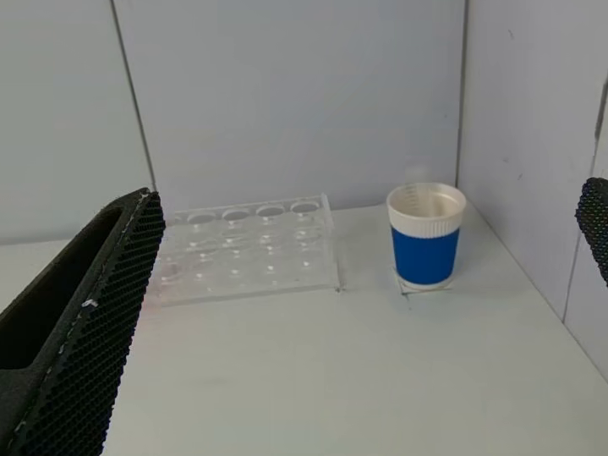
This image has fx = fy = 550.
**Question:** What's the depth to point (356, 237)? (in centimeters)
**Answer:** 65.0 cm.

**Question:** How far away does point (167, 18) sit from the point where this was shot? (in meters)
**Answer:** 0.608 m.

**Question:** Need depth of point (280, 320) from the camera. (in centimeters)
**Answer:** 53.0 cm.

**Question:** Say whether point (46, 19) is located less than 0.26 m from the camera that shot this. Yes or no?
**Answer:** No.

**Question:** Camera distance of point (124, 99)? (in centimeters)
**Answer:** 65.0 cm.

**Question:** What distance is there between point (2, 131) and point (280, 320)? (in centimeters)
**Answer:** 40.7 cm.

